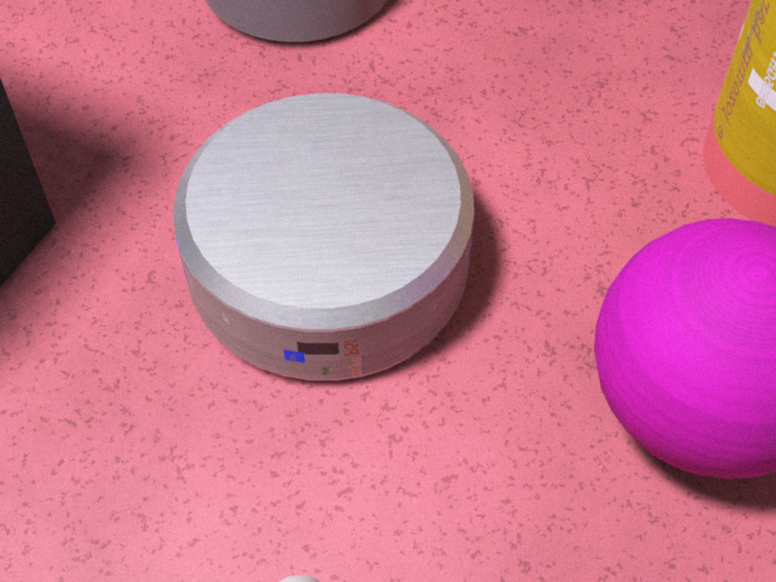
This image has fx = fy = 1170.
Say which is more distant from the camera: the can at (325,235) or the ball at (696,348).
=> The can
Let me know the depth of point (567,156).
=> 0.381 m
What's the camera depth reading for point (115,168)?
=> 0.377 m
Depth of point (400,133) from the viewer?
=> 0.339 m
